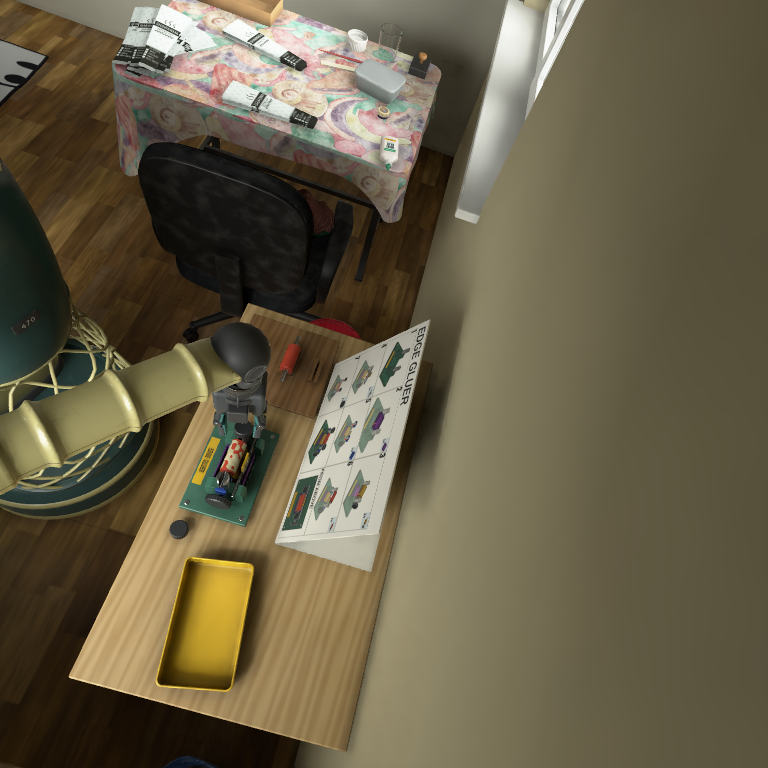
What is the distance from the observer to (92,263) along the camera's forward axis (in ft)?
7.03

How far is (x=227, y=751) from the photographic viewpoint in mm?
1487

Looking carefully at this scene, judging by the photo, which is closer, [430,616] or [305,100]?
[430,616]

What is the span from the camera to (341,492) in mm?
927

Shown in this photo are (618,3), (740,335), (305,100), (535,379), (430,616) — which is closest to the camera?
(740,335)

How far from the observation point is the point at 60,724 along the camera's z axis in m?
1.44

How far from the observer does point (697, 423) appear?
0.30 metres

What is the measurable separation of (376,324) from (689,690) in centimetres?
210.6

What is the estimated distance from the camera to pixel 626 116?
0.56m

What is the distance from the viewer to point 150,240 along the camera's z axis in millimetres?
2259

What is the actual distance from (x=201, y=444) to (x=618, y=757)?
936mm

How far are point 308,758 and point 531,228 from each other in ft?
4.28

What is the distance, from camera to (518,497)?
0.52m

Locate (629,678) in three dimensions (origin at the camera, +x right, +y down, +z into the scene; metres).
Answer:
(0.133, 0.159, 0.288)

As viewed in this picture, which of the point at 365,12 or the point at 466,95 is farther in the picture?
the point at 466,95

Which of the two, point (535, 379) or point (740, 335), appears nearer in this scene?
point (740, 335)

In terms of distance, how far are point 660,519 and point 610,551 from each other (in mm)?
50

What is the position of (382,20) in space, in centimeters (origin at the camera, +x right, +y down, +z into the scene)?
(-0.7, -169.3, 247.9)

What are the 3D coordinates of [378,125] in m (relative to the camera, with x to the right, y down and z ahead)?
(-0.018, -0.858, 1.766)

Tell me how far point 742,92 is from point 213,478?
0.92 meters

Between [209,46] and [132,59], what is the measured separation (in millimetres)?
270

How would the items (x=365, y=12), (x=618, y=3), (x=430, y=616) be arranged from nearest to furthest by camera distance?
(x=430, y=616)
(x=618, y=3)
(x=365, y=12)

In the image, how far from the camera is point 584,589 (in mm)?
357
